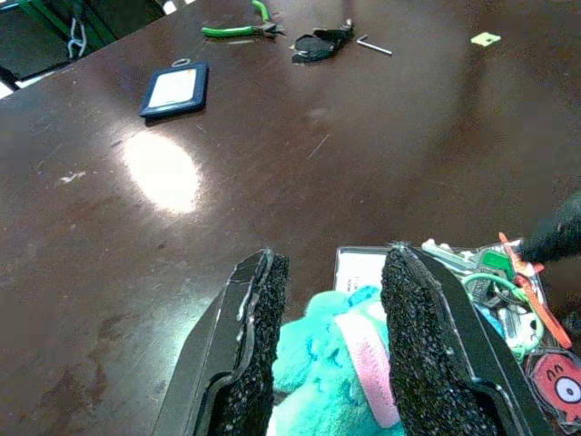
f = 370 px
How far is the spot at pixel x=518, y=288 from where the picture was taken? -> The spot at pixel x=518, y=288 has a depth from the camera of 17.5 centimeters.
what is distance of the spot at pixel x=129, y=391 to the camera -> In camera coordinates, the spot at pixel x=129, y=391 has a depth of 19.5 centimeters.
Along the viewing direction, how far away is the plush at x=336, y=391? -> The plush at x=336, y=391 appears at a camera distance of 13.2 centimeters.
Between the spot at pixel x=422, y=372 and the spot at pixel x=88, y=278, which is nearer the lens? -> Between the spot at pixel x=88, y=278 and the spot at pixel x=422, y=372, the one closer to the camera is the spot at pixel x=422, y=372.
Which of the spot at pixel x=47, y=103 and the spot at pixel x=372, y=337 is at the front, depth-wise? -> Looking at the spot at pixel x=47, y=103 and the spot at pixel x=372, y=337, what sits nearer the lens is the spot at pixel x=372, y=337.
